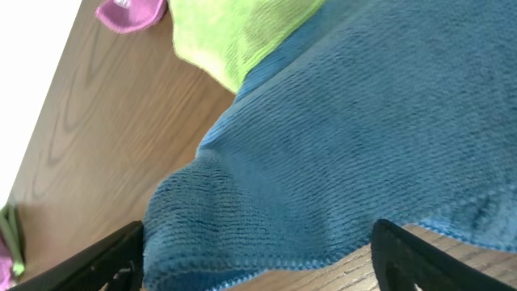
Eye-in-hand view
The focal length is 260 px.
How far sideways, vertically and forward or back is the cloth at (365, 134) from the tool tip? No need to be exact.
0.05 meters to the right, 0.03 meters up and 0.03 meters forward to get there.
